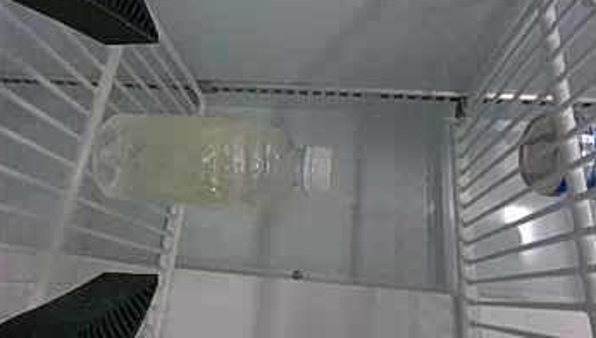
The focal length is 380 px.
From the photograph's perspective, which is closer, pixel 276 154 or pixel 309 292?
pixel 276 154

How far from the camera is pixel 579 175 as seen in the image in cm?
19.1

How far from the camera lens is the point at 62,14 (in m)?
0.13

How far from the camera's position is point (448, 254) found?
0.38 metres

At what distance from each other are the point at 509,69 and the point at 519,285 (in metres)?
0.20

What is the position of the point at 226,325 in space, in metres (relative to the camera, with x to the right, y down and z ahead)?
(-0.066, 0.144, 0.350)

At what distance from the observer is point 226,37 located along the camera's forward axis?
32.3 centimetres

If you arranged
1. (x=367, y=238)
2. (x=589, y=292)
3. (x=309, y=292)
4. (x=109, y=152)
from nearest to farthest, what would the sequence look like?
1. (x=589, y=292)
2. (x=109, y=152)
3. (x=309, y=292)
4. (x=367, y=238)

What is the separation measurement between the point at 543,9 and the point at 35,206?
0.50 metres

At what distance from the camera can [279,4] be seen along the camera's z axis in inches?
11.01

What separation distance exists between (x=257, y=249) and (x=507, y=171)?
0.27m

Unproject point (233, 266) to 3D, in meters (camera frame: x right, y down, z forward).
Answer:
(-0.066, 0.099, 0.385)

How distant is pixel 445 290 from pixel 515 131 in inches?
6.92

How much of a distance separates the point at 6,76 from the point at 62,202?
325 millimetres

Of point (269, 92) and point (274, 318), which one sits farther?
point (269, 92)

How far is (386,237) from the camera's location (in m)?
0.38

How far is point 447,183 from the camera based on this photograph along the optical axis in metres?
0.40

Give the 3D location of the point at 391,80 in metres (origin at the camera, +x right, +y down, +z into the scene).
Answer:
(0.091, -0.087, 0.363)

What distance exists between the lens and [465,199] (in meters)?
0.35

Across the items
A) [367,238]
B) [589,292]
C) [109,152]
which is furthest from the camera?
[367,238]

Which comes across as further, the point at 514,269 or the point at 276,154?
the point at 514,269

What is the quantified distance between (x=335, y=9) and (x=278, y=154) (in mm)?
129

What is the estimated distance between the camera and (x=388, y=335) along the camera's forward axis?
336 mm
